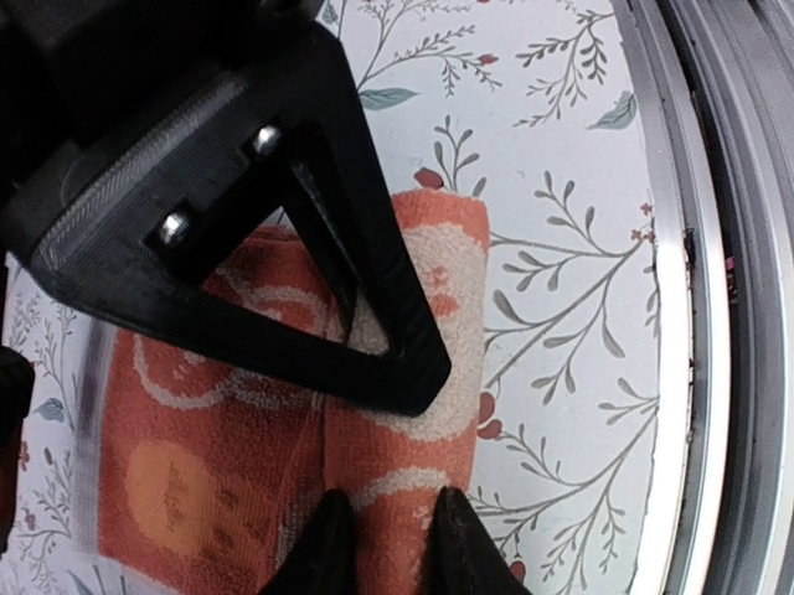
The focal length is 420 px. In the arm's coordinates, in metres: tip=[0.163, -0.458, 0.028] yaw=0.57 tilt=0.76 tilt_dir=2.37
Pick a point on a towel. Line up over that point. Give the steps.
Towel: at (216, 458)
Going straight down, the gripper lands at: (394, 505)
Offset right in the picture ≈ -0.058 m
Offset up in the picture ≈ 0.006 m
Picture right, in the arm's axes = (cos(yaw), sin(yaw)) = (cos(0.57), sin(0.57)) = (0.842, 0.540)
Picture up, in the arm's axes = (-sin(yaw), cos(yaw)) = (-0.540, 0.842)
Move = offset right × picture right + offset up × picture up = -0.058 × (0.842, 0.540) + 0.006 × (-0.540, 0.842) = (-0.052, -0.026) m
New position = tip + move = (0.163, -0.458) + (-0.052, -0.026) = (0.111, -0.484) m
Distance to move = √((-0.052)² + (-0.026)²) = 0.058 m
Already lined up (within 0.02 m)? 0.058 ≥ 0.02, so no
